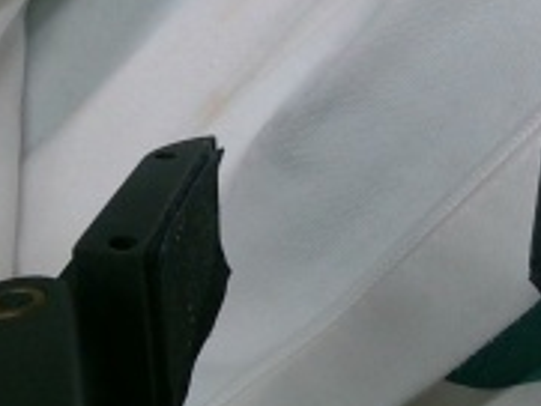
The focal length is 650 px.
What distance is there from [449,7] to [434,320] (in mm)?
71

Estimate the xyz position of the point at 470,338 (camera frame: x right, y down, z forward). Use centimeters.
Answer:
(3.6, 2.4, 11.3)

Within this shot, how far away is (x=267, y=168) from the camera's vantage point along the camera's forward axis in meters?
0.154

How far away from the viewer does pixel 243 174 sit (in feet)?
0.520

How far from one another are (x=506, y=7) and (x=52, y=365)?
121mm

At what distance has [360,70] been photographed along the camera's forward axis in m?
0.148

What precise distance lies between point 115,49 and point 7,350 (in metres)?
0.149

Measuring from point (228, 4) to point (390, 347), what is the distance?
4.63 inches

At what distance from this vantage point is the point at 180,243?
0.086 meters

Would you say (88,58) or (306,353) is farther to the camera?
(88,58)

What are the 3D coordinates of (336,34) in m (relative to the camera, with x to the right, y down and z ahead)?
(0.018, -0.046, 0.175)

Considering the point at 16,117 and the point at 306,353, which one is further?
the point at 16,117

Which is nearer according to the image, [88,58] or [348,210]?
[348,210]

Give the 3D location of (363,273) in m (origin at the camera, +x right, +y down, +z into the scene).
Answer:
(0.020, 0.015, 0.138)

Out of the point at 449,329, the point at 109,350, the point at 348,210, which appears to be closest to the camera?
the point at 109,350

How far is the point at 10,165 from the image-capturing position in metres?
0.194

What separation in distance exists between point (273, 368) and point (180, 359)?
5.8 centimetres

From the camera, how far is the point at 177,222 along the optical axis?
3.35 inches

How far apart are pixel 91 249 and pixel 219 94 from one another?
11.7cm

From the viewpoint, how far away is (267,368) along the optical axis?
0.139 meters

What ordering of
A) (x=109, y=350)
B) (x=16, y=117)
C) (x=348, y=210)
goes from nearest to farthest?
(x=109, y=350)
(x=348, y=210)
(x=16, y=117)

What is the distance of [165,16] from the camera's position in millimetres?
198

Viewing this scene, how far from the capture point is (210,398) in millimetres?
143
